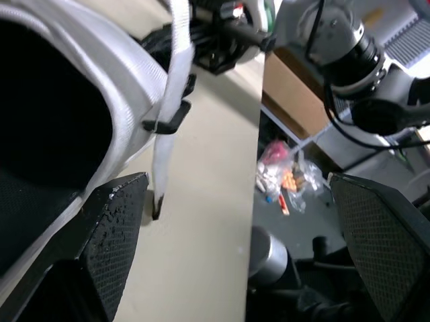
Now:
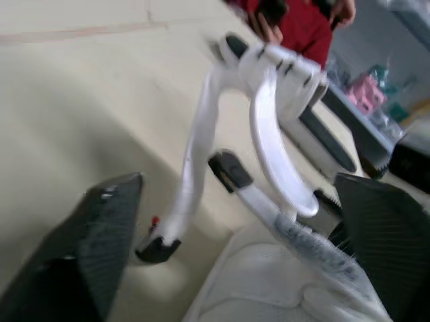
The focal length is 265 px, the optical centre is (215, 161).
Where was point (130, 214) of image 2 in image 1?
on the gripper
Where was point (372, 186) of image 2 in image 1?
on the gripper
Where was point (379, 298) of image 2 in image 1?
on the gripper
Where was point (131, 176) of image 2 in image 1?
on the gripper
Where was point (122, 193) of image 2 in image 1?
on the gripper
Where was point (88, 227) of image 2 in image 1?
on the gripper
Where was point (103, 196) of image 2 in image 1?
on the gripper
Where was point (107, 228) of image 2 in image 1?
on the gripper
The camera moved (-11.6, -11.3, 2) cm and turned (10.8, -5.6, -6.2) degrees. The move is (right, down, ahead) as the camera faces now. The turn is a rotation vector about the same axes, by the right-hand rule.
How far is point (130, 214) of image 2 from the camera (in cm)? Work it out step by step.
Match in image 1: it moves with the camera, so can't triangulate
Estimated depth ≈ 8.6 cm
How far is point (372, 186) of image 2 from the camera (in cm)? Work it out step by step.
Match in image 1: it moves with the camera, so can't triangulate
Estimated depth ≈ 7.9 cm
